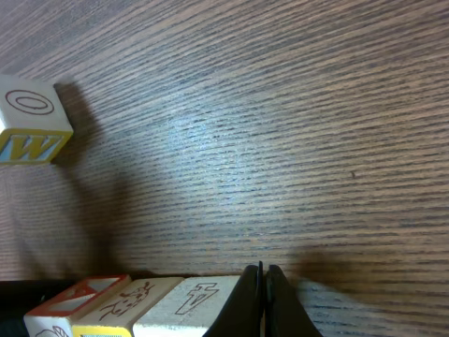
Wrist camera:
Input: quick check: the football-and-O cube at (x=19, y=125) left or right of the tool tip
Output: left
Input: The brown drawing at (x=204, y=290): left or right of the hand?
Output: left
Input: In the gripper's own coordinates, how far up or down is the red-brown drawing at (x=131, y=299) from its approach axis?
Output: 2.4 centimetres down
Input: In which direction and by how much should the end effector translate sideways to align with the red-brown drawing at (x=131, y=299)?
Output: 5.1 centimetres left
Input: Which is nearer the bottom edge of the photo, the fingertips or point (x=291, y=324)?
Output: point (x=291, y=324)
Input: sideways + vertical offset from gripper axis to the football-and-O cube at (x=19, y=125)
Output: 10.4 centimetres left, 3.4 centimetres up
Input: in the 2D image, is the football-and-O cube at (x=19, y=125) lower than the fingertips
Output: no
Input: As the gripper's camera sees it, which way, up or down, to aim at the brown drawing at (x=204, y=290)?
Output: down
